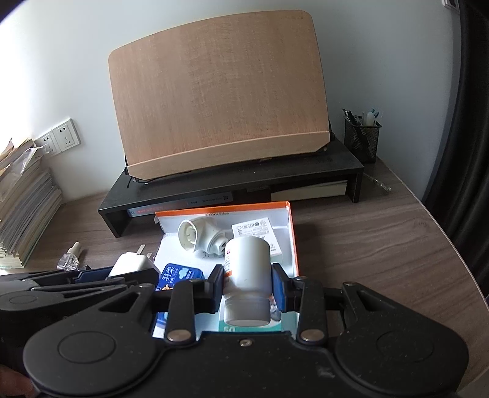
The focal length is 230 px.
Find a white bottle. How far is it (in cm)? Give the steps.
Location: (247, 269)
Endpoints: (247, 235), (247, 327)
Size in the image = 327 - 235 = 92 px
Actual size ~ 5.4 cm
Distance = focal length * actual size / size in the image = 230 * 5.4 / 92 = 13.5 cm
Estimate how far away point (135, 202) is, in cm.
36.8
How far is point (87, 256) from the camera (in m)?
0.39
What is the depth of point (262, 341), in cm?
5.6
